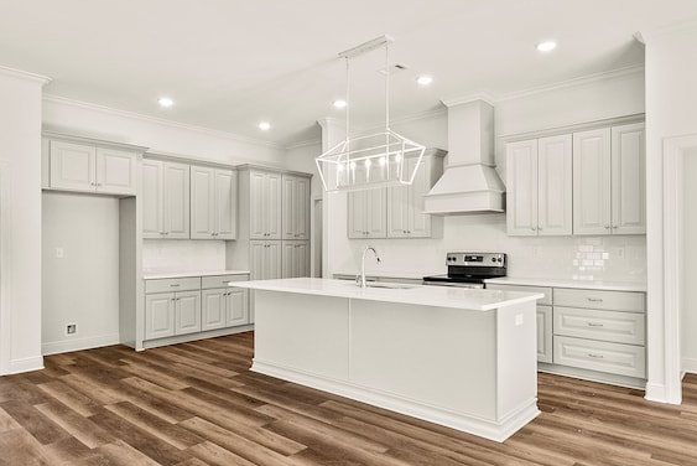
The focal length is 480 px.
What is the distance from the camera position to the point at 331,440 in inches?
121

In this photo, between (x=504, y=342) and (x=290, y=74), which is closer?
(x=504, y=342)

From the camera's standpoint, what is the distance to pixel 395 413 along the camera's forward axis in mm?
3564

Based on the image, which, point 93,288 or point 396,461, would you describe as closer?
point 396,461

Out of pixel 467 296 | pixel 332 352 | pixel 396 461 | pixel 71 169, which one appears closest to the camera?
pixel 396 461

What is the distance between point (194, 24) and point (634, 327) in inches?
173

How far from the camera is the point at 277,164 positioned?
807 centimetres

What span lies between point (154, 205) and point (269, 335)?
262 cm

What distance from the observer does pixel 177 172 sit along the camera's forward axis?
21.0ft

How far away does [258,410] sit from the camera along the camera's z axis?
3.64 meters

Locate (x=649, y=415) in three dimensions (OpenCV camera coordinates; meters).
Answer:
(2.18, 1.33, 3.43)

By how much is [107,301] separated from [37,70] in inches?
109

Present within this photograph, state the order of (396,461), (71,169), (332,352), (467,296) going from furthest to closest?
(71,169), (332,352), (467,296), (396,461)

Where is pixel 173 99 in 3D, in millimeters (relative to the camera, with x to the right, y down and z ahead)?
(-2041, -1556, 5642)

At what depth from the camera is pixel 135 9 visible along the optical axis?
3.46 metres

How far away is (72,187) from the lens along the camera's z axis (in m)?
5.29

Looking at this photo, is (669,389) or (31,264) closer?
(669,389)

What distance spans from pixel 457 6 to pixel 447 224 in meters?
3.05

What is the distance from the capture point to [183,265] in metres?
6.77

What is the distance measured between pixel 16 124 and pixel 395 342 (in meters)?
4.18

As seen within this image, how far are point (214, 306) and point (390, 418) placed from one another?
12.2 feet

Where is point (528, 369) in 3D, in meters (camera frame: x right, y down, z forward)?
(1.32, 1.01, 3.50)

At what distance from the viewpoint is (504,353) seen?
3202mm
